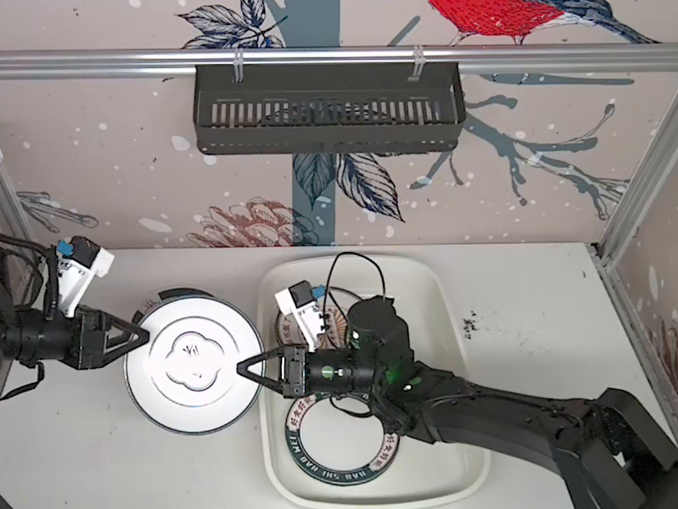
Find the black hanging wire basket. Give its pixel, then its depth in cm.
(238, 113), 95.5 cm
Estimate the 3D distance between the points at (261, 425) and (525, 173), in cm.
69.8
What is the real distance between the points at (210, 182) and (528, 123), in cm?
58.2
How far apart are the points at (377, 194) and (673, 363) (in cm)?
61.1
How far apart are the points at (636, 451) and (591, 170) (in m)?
0.755
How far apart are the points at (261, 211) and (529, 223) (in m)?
0.540
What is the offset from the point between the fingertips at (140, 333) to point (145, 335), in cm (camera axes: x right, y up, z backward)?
1.1, -0.1, 1.8
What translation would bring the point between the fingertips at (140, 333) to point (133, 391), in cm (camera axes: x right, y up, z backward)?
-0.9, -7.4, 0.2
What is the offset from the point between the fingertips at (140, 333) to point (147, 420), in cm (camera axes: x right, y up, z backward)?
0.9, -11.0, 0.2
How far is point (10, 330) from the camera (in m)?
0.615
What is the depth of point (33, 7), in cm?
90.1
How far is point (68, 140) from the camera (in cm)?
108.2
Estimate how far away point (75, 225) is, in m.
1.232
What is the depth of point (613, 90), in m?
0.998
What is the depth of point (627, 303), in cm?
120.5
